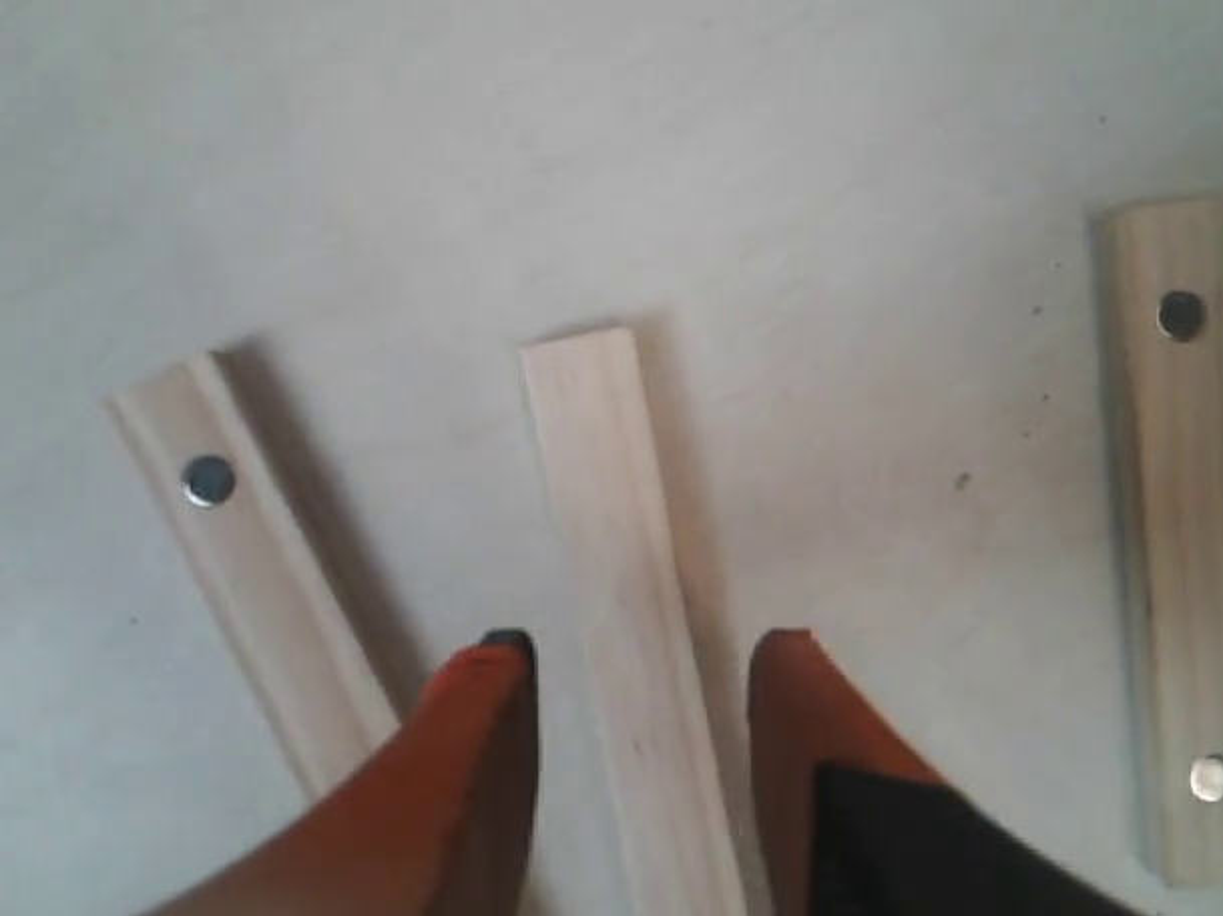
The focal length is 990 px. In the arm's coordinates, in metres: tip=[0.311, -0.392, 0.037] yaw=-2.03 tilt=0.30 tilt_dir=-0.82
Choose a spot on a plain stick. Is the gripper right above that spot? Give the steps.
Plain stick: at (613, 523)
Spot straight below the gripper: (624, 621)
Gap right in the picture: about -0.001 m
Gap up in the picture: about 0.016 m
Picture right, in the arm's axes = (cos(yaw), sin(yaw)) = (cos(-2.03), sin(-2.03)) = (-0.443, -0.896)
Picture up, in the arm's axes = (-sin(yaw), cos(yaw)) = (0.896, -0.443)
Move = gap right * picture right + gap up * picture up = -0.001 * (-0.443, -0.896) + 0.016 * (0.896, -0.443) = (0.015, -0.006) m
New position = tip + move = (0.311, -0.392) + (0.015, -0.006) = (0.326, -0.398) m
Length of the move = sqrt(0.015^2 + (-0.006)^2) = 0.016 m
Lined up (within 0.02 m)? 0.016 < 0.02, so yes
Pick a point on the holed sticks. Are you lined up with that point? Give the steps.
Holed sticks: at (243, 545)
Spot straight below the gripper: (624, 621)
Gap right in the picture: about -0.058 m
Gap up in the picture: about 0.013 m
Picture right, in the arm's axes = (cos(yaw), sin(yaw)) = (cos(-2.03), sin(-2.03)) = (-0.443, -0.896)
Picture up, in the arm's axes = (-sin(yaw), cos(yaw)) = (0.896, -0.443)
Move = gap right * picture right + gap up * picture up = -0.058 * (-0.443, -0.896) + 0.013 * (0.896, -0.443) = (0.037, 0.046) m
New position = tip + move = (0.311, -0.392) + (0.037, 0.046) = (0.348, -0.346) m
Length of the move = sqrt(0.037^2 + 0.046^2) = 0.059 m
Lined up (within 0.02 m)? 0.059 >= 0.02, so no
